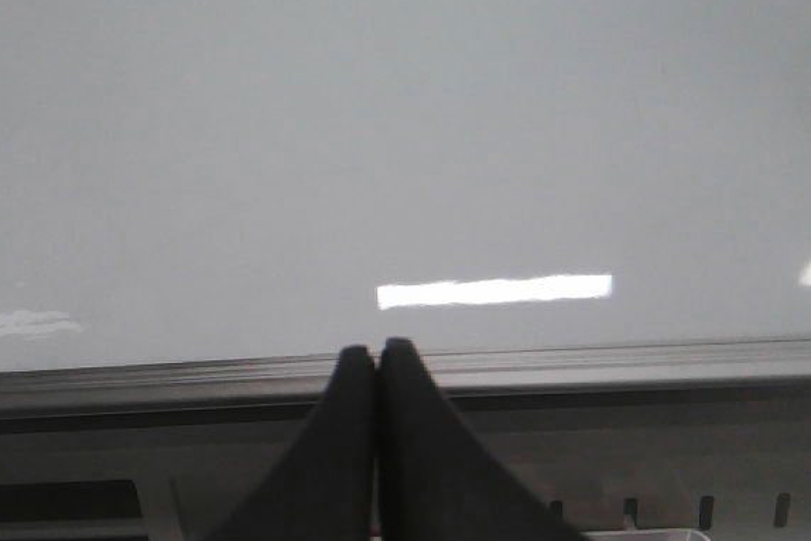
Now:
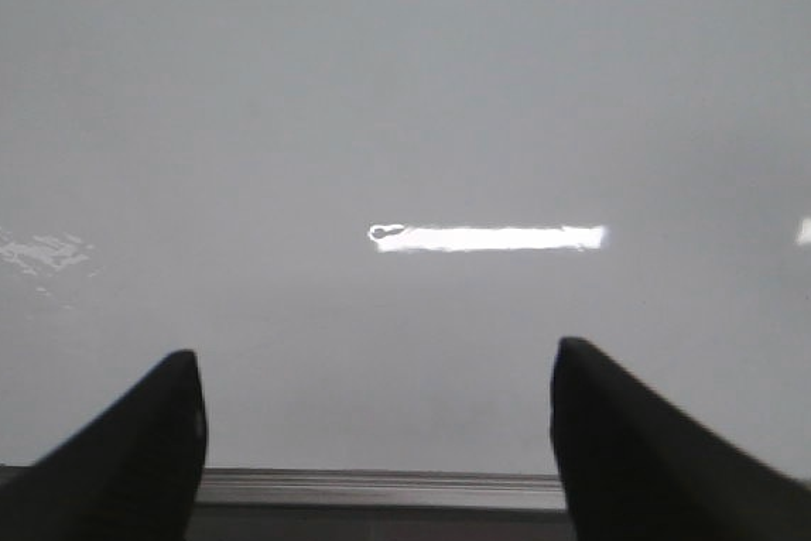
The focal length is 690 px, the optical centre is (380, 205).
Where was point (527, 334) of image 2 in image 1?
[514, 188]
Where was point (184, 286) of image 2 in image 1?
[125, 161]
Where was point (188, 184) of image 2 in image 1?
[130, 52]
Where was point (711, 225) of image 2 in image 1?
[713, 54]
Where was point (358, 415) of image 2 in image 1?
[324, 294]
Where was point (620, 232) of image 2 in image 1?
[613, 69]
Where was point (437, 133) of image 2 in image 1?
out of view
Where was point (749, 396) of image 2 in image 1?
[775, 241]
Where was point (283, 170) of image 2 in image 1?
[234, 30]
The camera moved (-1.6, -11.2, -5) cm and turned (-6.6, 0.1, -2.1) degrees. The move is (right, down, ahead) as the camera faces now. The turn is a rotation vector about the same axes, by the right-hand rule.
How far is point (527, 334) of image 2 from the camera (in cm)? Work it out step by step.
Same point in image 1: (514, 188)
Lens distortion: small
Corrected for the turn = (514, 188) rotated by (6.6, -0.1, 2.1) degrees = (516, 113)
Parallax in y = 113 − 334 = -221 px
Pixels from centre = 113 − 205 = -92 px
Depth = (focal length × move down − pixels from centre × move ahead) / parallax = (690 × (-11.2) − (-92) × (-5)) / (-221) = (-7728 − 460) / (-221) = -8188 / (-221) = 37.0 cm
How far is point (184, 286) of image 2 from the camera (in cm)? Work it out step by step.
Same point in image 1: (125, 161)
Lens distortion: small
Corrected for the turn = (125, 161) rotated by (6.6, -0.1, 2.1) degrees = (123, 71)
Parallax in y = 71 − 286 = -215 px
Pixels from centre = 71 − 205 = -134 px
Depth = (focal length × move down − pixels from centre × move ahead) / parallax = (690 × (-11.2) − (-134) × (-5)) / (-215) = (-7728 − 670) / (-215) = -8398 / (-215) = 39.1 cm
